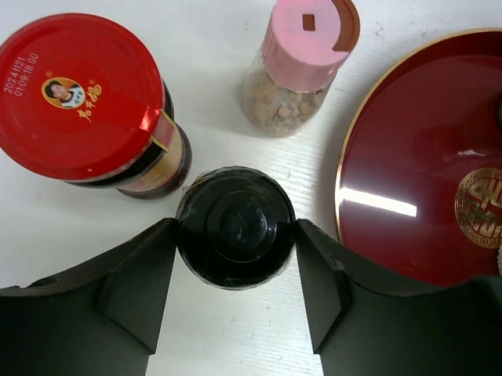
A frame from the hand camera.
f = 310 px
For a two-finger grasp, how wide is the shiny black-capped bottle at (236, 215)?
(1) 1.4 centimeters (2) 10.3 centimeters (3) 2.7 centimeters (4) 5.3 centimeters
(4) 5.3 centimeters

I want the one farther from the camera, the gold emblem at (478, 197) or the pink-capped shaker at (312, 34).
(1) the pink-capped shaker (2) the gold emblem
(2) the gold emblem

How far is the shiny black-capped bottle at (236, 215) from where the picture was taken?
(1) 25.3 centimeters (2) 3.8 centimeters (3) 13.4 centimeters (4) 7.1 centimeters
(3) 13.4 centimeters

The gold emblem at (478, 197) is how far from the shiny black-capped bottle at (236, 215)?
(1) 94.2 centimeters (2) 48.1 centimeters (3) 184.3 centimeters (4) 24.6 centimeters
(4) 24.6 centimeters

